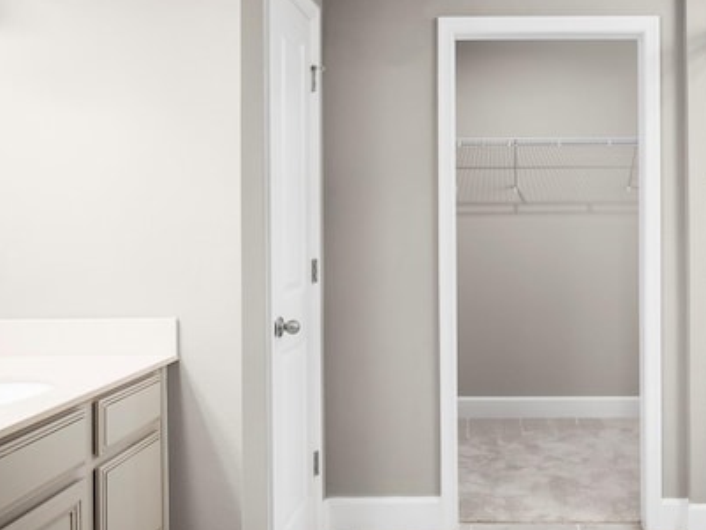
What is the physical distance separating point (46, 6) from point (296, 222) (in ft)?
3.66

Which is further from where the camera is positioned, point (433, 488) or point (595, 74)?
point (595, 74)

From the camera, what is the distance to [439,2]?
3281mm

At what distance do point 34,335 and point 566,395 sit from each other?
3748mm

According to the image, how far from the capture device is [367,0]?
3.28 m

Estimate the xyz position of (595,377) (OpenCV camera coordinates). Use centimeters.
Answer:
(157, 73, 514)

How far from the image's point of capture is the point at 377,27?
3274 millimetres

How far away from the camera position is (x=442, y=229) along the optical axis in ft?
10.8

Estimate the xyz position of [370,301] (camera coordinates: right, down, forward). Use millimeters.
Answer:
(74, 154, 3332)

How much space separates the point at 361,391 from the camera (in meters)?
3.35

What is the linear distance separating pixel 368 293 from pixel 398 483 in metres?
0.81

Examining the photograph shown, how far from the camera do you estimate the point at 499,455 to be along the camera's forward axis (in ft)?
14.5

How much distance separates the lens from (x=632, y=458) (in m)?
4.33

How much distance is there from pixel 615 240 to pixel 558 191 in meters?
0.48

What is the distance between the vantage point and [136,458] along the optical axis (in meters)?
2.05

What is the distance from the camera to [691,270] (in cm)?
320

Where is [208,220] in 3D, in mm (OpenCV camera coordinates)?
(-414, -127, 2245)

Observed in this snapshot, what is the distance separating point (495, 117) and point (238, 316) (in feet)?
10.5

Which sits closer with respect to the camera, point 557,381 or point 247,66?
point 247,66

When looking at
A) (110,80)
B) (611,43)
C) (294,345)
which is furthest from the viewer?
(611,43)

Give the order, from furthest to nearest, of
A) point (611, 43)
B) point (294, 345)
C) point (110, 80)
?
point (611, 43) > point (294, 345) > point (110, 80)

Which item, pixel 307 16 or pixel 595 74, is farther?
pixel 595 74

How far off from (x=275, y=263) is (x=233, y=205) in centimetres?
41
